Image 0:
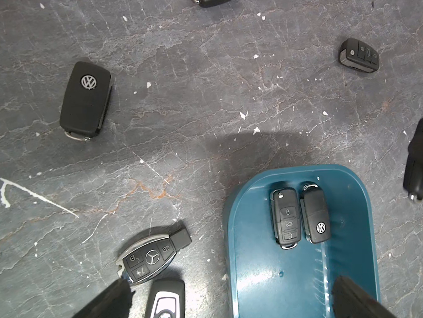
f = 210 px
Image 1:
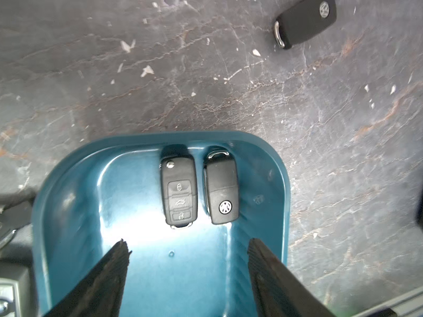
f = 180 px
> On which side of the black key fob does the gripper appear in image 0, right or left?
Right.
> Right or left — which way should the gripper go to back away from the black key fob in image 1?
Left.
